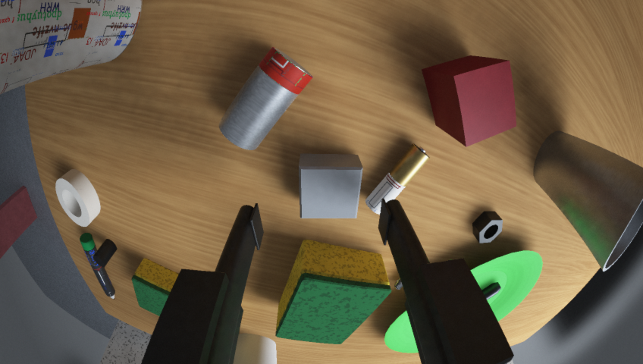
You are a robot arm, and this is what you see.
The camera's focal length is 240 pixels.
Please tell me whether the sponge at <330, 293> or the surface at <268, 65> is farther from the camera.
That would be the sponge at <330, 293>.
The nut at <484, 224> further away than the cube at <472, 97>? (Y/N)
Y
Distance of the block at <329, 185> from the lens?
136 mm from the camera.
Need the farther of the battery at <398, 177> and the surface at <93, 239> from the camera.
The surface at <93, 239> is more distant.
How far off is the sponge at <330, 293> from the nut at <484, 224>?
roughly 139 mm
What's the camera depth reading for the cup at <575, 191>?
Somewhere near 103 mm.
